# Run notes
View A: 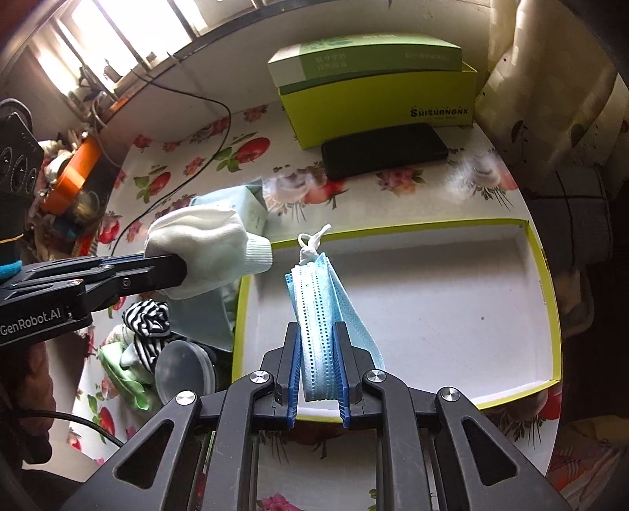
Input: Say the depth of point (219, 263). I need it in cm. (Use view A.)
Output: 14.1 cm.
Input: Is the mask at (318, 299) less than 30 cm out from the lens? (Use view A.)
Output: Yes.
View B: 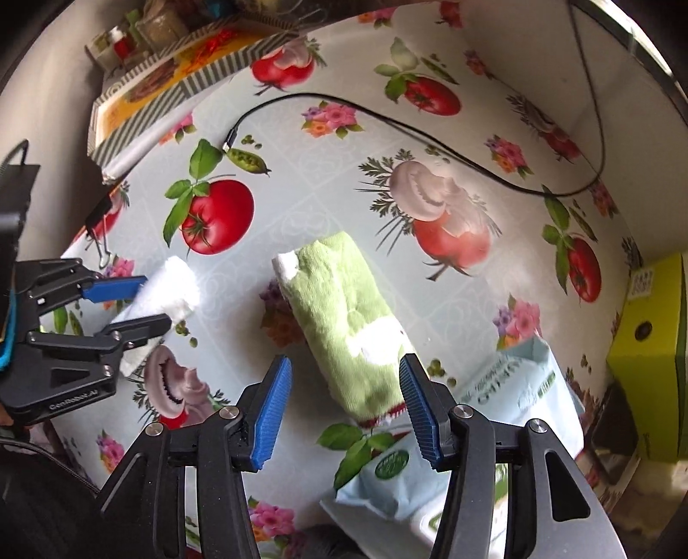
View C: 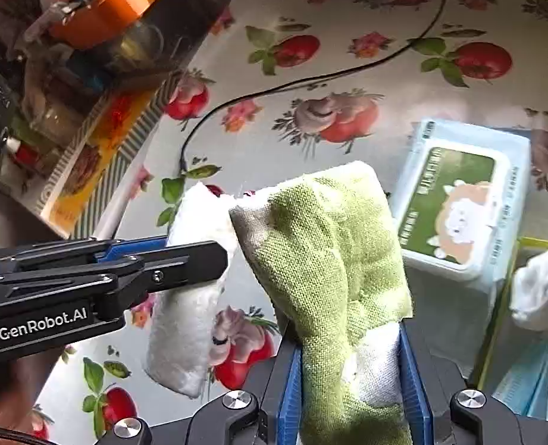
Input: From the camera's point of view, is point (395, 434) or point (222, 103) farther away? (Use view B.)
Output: Point (222, 103).
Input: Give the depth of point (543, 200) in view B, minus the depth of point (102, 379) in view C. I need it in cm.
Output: -18.5 cm.
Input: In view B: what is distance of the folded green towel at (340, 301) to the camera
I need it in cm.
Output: 14.0 cm.
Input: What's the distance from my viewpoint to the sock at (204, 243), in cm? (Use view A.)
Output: 13.0 cm.
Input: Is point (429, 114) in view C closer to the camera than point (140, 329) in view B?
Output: No.
